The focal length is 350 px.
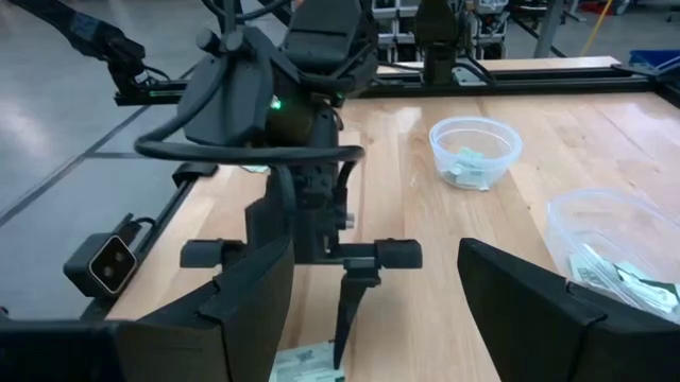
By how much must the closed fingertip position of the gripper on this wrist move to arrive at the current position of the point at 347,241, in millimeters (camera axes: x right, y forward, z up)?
(-3, 254, -32)

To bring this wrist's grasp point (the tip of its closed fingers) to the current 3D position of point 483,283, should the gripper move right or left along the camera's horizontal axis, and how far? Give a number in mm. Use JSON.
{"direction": "right", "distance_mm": 27}

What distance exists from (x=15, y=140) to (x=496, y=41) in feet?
10.182

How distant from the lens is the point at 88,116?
2.497 m

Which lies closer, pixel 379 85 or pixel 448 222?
pixel 448 222

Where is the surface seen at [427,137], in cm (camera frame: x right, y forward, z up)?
(12.9, 51.5, 8.3)

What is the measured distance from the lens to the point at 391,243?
0.858 ft

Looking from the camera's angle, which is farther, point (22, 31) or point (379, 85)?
point (22, 31)

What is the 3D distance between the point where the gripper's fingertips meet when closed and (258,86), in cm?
12.8

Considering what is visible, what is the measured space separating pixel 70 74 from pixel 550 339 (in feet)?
13.811

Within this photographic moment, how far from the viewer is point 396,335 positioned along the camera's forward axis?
28.1 centimetres

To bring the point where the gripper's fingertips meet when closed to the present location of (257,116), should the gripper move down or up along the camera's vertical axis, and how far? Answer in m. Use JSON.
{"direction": "up", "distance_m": 0.060}

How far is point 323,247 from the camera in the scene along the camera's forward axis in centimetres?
22.2

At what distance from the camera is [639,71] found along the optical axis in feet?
1.950

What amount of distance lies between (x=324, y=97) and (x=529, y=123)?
41.0cm

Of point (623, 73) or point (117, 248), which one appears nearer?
point (117, 248)

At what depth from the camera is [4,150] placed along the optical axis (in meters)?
2.188

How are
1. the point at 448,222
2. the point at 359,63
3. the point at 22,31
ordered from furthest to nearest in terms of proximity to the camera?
the point at 22,31
the point at 448,222
the point at 359,63

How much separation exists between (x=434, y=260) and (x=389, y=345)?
9.8 centimetres

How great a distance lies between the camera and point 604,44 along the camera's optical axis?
2.884m

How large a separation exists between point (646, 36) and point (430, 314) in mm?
3944

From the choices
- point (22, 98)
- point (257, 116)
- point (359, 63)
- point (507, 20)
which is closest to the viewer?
point (257, 116)

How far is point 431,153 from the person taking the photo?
481 millimetres

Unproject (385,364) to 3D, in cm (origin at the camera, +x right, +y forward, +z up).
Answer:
(3.4, 26.4, -13.2)

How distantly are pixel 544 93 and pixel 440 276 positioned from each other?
17.92 inches

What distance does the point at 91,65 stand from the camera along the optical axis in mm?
3355

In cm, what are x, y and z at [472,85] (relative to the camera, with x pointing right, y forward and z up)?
(22.9, 60.0, 18.8)
